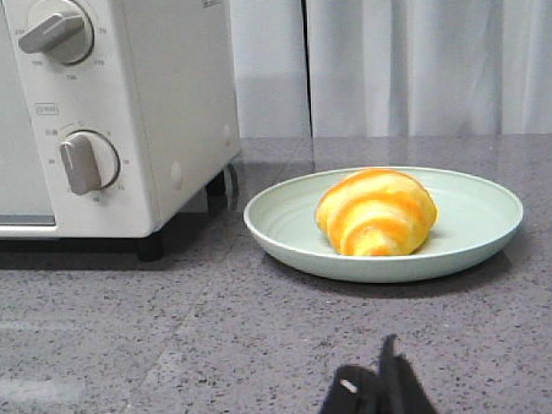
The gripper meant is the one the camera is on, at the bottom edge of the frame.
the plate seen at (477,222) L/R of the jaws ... right
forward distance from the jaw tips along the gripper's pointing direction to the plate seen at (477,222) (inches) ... 13.1
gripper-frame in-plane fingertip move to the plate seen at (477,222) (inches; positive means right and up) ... 3.2, -2.8
